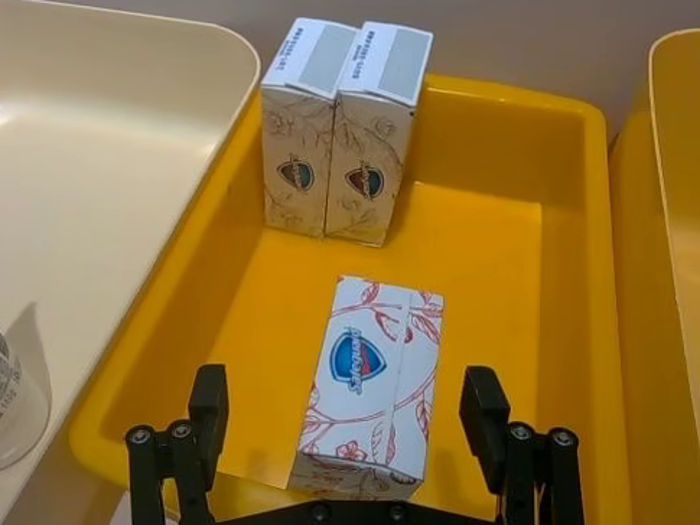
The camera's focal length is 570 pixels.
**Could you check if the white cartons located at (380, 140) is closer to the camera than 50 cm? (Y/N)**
Y

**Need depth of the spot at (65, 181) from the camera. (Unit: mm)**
356 mm, roughly.

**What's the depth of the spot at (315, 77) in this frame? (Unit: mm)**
257 mm from the camera.

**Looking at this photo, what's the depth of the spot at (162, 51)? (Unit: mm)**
The camera is 346 mm from the spot at (162, 51).

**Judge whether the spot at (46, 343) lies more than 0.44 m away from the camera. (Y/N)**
N

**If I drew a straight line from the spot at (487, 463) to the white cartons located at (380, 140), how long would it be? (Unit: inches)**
Straight line: 6.3 in.

